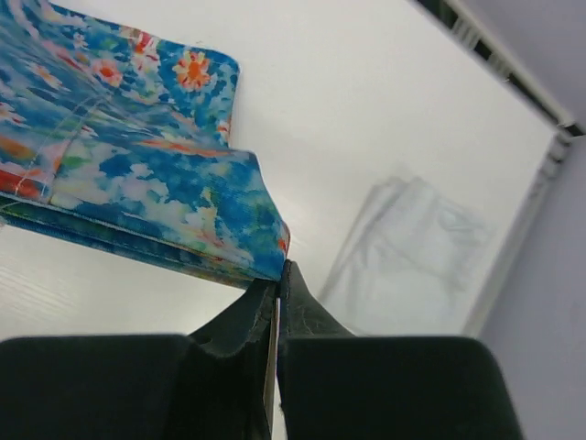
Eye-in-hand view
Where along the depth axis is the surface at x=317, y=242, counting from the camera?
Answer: 41.5 centimeters
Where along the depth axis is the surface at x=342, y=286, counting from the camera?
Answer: 41.9 centimeters
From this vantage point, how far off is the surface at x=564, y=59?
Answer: 43.5 centimeters
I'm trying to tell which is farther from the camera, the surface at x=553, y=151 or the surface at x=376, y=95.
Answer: The surface at x=553, y=151
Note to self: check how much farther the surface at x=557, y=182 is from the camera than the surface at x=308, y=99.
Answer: 9.8 centimeters
